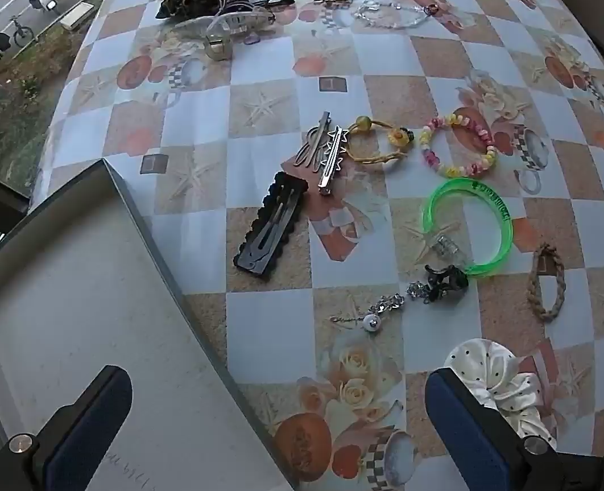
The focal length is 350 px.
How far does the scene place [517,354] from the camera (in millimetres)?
231

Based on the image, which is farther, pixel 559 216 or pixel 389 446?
pixel 559 216

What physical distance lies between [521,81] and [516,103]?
44mm

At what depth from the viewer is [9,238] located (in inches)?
9.21

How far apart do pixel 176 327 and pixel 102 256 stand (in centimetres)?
9.1

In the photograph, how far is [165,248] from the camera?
0.264 m

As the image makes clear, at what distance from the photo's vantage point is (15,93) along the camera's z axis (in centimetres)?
117.1

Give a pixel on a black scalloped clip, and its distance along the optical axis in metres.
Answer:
(272,232), 0.260 metres

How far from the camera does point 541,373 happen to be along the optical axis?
224 millimetres

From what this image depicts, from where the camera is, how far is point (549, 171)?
27.4 cm

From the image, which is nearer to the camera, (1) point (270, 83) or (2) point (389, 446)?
(2) point (389, 446)

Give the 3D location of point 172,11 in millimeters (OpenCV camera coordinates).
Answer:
(-143, -277, 323)

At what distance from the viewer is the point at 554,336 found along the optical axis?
0.232 meters

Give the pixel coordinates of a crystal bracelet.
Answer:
(391, 16)

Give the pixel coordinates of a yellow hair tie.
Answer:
[377,140]

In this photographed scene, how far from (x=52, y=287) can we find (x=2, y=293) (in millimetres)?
75

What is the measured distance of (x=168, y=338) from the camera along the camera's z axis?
0.782 ft

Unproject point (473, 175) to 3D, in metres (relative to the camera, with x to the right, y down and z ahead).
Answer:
(0.148, -0.061, 0.273)

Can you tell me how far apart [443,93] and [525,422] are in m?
0.293

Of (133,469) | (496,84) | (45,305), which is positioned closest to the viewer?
(133,469)

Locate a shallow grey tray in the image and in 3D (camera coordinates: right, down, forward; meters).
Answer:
(112, 334), at (-0.147, 0.068, 0.239)
